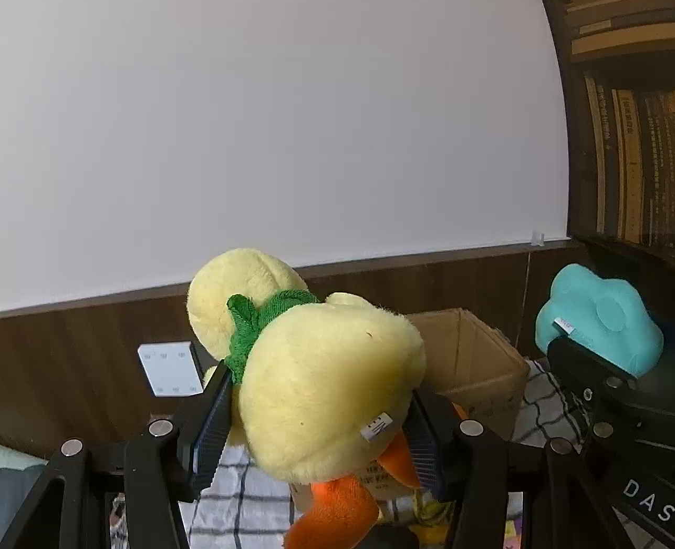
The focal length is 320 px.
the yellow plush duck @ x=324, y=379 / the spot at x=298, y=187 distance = 0.356 m
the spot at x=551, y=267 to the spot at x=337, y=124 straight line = 0.396 m
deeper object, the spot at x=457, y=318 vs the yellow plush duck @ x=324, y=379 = the spot at x=457, y=318
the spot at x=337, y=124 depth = 0.391 m
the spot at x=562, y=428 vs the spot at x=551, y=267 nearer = the spot at x=562, y=428
